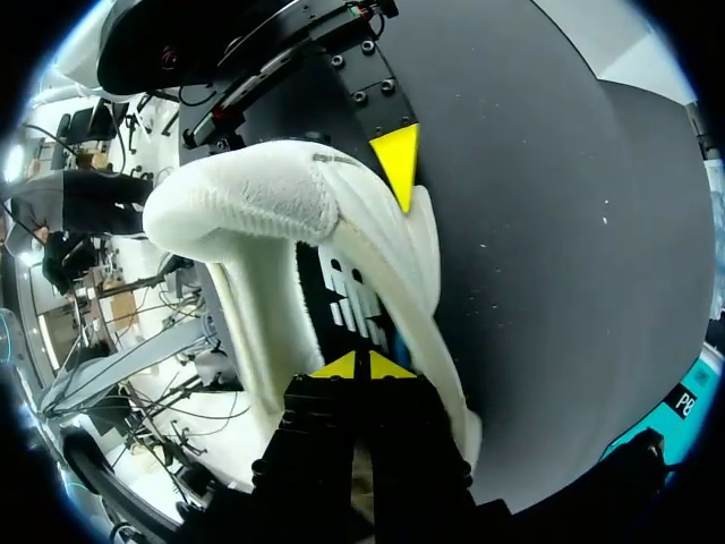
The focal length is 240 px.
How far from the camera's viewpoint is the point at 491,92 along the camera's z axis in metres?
0.11

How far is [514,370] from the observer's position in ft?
0.43

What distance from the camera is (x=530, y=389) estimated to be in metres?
0.13

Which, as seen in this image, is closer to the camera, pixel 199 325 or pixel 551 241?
pixel 551 241

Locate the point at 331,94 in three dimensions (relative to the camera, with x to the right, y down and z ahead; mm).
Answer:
(-22, -116, 130)

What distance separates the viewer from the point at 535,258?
0.12m

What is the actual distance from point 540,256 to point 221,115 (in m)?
0.22

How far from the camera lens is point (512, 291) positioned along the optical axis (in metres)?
0.12

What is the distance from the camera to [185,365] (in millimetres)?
1447

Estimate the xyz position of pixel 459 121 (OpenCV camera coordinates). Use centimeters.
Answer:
(5.7, -8.7, 11.6)

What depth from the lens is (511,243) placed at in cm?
12.1

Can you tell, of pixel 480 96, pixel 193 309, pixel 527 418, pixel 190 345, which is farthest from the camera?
pixel 193 309

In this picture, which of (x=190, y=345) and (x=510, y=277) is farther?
(x=190, y=345)

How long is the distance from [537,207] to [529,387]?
0.13m

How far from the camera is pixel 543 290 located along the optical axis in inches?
4.69

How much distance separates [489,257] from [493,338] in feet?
0.17

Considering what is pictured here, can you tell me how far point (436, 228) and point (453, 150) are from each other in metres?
0.05
